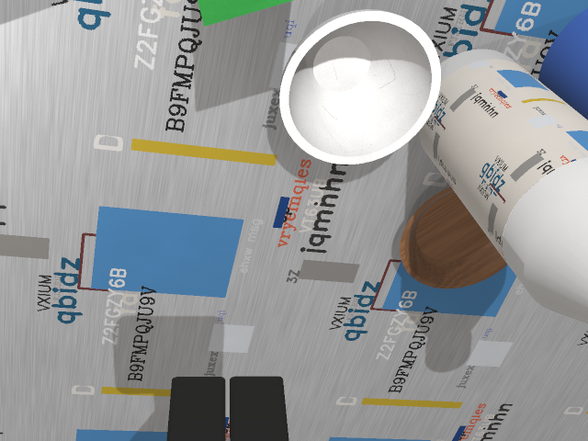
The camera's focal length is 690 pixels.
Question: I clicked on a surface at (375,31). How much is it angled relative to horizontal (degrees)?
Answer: 56

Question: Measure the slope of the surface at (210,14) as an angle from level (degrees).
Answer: 90

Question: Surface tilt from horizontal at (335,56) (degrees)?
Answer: 0

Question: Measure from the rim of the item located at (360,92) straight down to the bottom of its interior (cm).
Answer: 3.7

